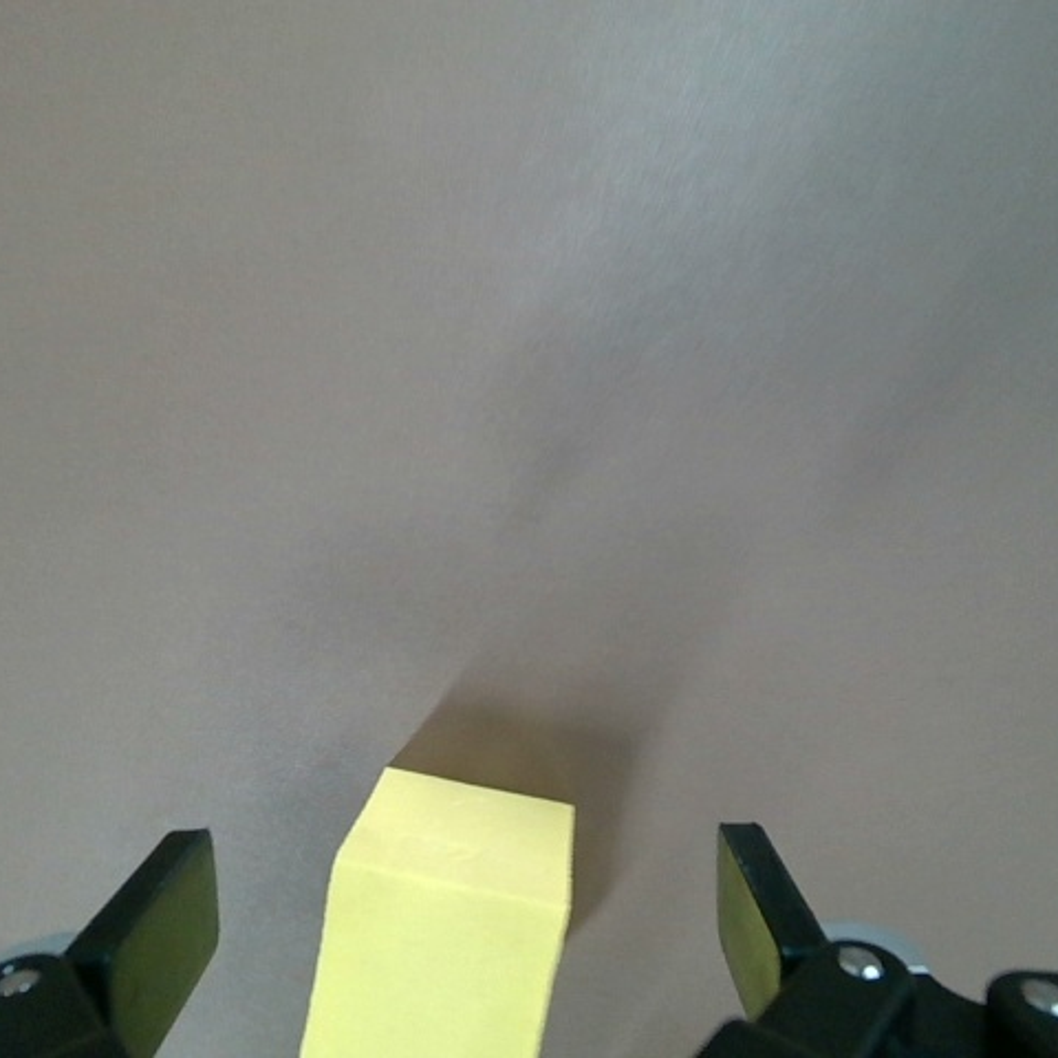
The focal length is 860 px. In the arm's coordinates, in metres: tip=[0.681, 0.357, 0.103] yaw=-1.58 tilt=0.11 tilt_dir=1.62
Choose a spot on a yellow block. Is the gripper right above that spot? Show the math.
Yellow block: pixel (452, 871)
Spot straight below the gripper: (521, 680)
Gap right in the image ≈ -0.015 m
Gap up in the image ≈ -0.039 m
Image right, in the arm's axes = (cos(yaw), sin(yaw)) = (cos(-1.58), sin(-1.58)) = (-0.009, -1.000)
Image up, in the arm's axes = (-sin(yaw), cos(yaw)) = (1.000, -0.009)
Move = gap right × image right + gap up × image up = -0.015 × (-0.009, -1.000) + (-0.039) × (1.000, -0.009) = (-0.039, 0.015) m
Target = tip + move = (0.681, 0.357) + (-0.039, 0.015) = (0.642, 0.372) m
Distance to move = √((-0.039)² + 0.015²) = 0.042 m
Lined up (within 0.02 m)? 0.042 ≥ 0.02, so no
